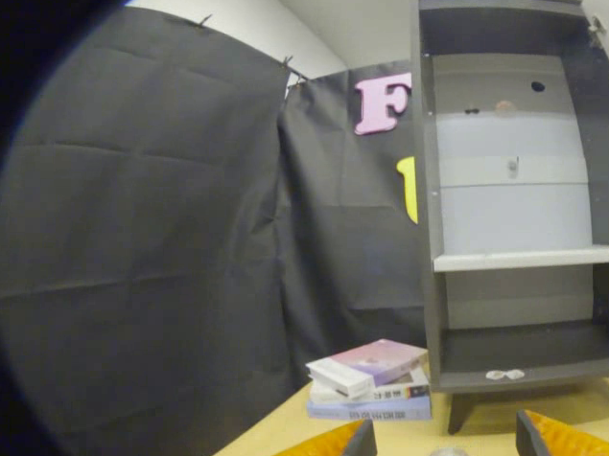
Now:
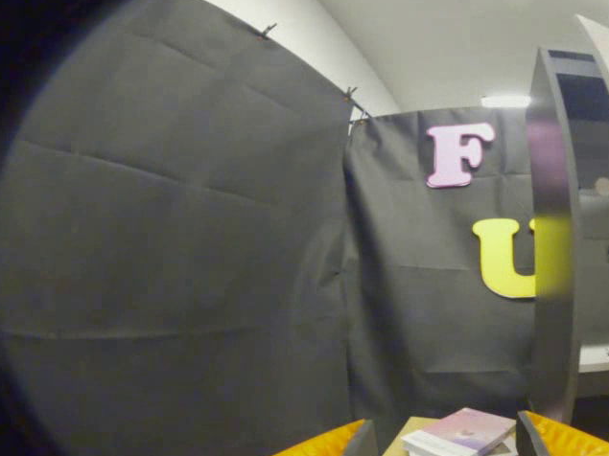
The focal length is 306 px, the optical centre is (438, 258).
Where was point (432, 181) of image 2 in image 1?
[359, 129]
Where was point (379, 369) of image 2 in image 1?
[315, 311]
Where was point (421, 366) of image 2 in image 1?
[349, 303]
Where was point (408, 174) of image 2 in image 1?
[337, 125]
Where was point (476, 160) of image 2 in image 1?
[400, 106]
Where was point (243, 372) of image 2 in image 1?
[183, 314]
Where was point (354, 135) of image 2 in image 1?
[289, 98]
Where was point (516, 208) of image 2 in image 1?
hidden
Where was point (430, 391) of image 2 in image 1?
[360, 328]
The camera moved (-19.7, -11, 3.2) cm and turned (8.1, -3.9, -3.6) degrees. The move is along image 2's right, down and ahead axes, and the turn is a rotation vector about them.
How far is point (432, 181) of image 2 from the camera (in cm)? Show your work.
Match in image 1: (359, 129)
Lens distortion: too large to triangulate
Estimated depth ~ 126.0 cm
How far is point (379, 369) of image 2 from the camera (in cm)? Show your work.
Match in image 1: (315, 311)
Lens distortion: too large to triangulate
Estimated depth ~ 105.9 cm
